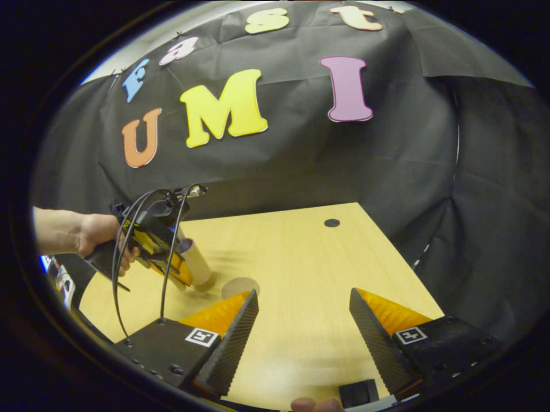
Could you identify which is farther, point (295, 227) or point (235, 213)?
point (235, 213)

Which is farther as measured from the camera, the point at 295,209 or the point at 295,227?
the point at 295,209

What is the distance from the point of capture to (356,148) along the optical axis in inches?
23.77

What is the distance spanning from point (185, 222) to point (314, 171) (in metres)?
0.672

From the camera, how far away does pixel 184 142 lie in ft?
2.235

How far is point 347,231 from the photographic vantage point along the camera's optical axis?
0.551 metres

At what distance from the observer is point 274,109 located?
0.584 meters

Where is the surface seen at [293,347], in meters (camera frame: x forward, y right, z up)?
(0.233, 0.018, -0.285)

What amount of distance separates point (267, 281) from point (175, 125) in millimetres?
784

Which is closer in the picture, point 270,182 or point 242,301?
point 242,301

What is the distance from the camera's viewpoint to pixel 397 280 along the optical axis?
1.026 ft

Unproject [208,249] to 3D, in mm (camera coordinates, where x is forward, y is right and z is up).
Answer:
(589, -235, -167)

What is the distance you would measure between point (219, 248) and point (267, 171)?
1.216 ft

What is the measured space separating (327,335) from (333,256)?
0.826 ft

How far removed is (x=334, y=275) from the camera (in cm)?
39.1

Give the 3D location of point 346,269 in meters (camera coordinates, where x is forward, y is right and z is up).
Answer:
(0.398, 0.172, -0.179)

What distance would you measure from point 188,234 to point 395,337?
2.614 feet

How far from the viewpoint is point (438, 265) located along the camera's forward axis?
0.608 meters

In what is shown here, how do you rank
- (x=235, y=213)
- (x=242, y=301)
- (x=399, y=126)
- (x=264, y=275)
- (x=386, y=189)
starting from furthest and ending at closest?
1. (x=235, y=213)
2. (x=386, y=189)
3. (x=399, y=126)
4. (x=264, y=275)
5. (x=242, y=301)

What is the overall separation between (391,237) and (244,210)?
2.314 ft

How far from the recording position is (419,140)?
20.43 inches

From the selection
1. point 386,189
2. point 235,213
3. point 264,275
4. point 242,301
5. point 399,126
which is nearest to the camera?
point 242,301

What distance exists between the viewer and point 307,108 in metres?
0.563
